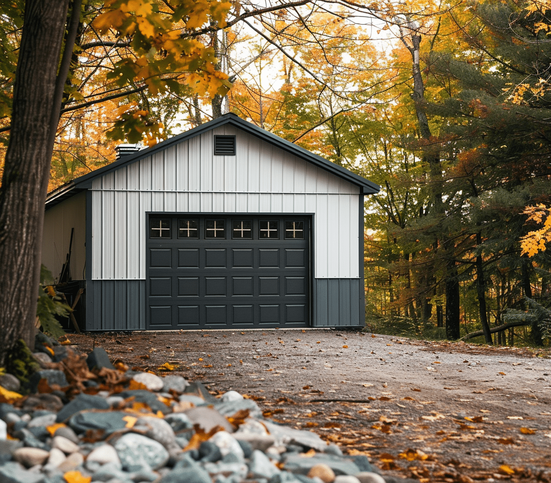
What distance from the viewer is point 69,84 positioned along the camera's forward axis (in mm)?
8641

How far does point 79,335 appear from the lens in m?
11.6

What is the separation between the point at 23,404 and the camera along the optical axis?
3.71m

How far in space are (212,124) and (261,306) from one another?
4047 millimetres

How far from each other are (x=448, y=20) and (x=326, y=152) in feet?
22.3

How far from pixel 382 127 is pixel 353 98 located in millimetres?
15339

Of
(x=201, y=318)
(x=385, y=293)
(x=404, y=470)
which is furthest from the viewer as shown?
(x=385, y=293)

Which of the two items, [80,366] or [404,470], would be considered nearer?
[404,470]

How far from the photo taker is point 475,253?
54.1ft

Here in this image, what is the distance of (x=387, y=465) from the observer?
375 centimetres

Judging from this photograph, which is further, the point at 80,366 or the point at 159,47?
the point at 159,47

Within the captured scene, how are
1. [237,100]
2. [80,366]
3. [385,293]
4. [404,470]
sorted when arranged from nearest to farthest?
[404,470] < [80,366] < [237,100] < [385,293]

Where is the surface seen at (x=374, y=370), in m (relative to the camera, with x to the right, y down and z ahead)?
(1.28, 1.67, 7.70)

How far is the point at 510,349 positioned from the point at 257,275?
17.4ft

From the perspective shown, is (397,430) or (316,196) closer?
(397,430)

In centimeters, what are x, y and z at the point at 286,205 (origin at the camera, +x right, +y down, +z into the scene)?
(23, -79, 1309)

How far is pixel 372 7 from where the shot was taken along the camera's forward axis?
729 centimetres

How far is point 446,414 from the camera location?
5.23 meters

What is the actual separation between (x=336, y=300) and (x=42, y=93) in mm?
9456

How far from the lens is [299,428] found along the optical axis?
455cm

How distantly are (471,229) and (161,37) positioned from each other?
13568 millimetres

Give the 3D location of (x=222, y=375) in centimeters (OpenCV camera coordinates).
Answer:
(-62, 156, 695)

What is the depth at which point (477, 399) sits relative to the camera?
19.7ft
